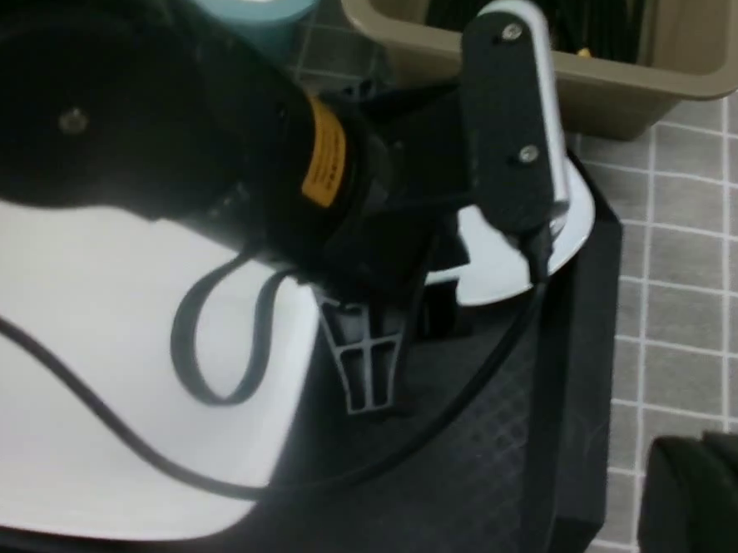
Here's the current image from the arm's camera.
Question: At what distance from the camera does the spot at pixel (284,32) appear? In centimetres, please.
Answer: 44.7 centimeters

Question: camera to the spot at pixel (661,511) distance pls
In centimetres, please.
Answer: 9.3 centimeters

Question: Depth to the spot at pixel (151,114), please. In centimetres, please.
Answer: 19.4 centimeters

